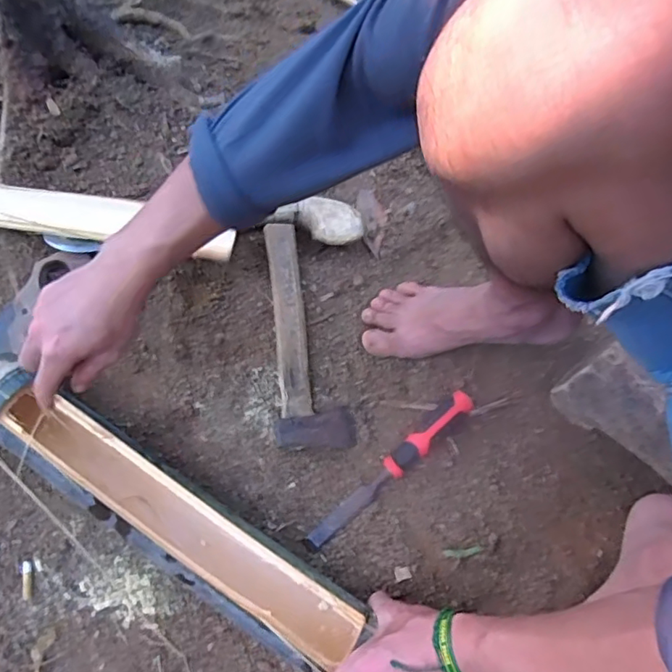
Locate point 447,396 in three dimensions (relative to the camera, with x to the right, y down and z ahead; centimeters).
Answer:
(12.7, 7.3, 64.8)

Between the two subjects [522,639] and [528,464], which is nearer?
[522,639]

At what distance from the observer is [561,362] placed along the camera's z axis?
0.681m

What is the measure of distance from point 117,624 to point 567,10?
0.596 m

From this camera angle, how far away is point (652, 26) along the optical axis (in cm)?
18.6

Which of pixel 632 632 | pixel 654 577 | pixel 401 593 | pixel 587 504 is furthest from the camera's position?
pixel 587 504

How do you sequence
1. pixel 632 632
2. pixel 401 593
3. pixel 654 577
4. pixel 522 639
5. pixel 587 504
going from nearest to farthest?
pixel 632 632
pixel 522 639
pixel 654 577
pixel 401 593
pixel 587 504

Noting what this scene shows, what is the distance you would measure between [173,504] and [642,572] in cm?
45.9

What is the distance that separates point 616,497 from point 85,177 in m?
0.720

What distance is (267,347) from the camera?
0.635 m

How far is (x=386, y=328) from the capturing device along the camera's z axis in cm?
66.5

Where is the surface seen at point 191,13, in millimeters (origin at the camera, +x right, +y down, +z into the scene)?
(-229, -499, 851)

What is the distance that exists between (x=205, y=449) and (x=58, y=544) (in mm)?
177

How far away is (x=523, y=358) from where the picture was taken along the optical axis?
0.684 meters

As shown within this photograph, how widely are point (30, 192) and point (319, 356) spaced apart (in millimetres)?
388

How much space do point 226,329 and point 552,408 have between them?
39.5cm

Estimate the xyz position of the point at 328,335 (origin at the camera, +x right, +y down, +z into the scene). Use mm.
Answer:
(-12, 1, 656)

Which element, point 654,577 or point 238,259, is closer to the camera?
point 654,577

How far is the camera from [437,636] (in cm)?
43.8

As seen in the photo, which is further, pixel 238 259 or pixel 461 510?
pixel 238 259

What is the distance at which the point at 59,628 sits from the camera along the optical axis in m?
0.517

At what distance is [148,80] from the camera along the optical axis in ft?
2.294

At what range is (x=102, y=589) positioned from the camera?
1.747 feet
